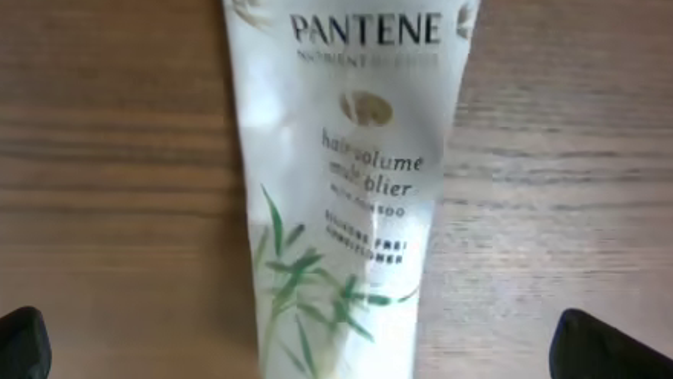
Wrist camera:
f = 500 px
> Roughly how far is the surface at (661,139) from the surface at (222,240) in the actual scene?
0.145 m
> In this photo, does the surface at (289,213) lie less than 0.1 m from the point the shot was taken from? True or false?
false
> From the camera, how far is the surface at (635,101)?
0.156 m
